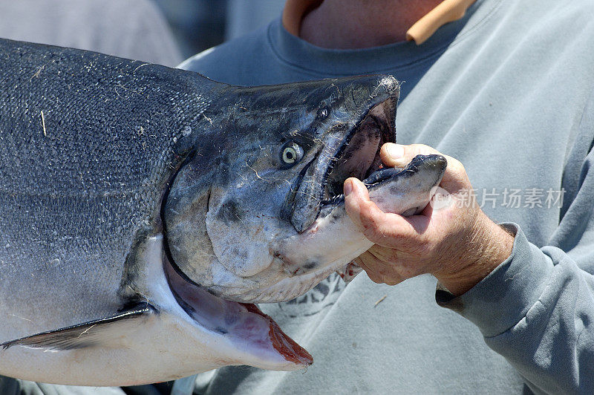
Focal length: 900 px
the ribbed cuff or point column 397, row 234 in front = point column 397, row 234
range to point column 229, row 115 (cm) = 63.5
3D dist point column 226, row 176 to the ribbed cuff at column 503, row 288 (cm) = 23.9
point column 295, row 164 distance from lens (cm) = 60.1
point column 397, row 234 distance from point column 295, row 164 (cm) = 8.3
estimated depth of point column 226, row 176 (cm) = 61.4
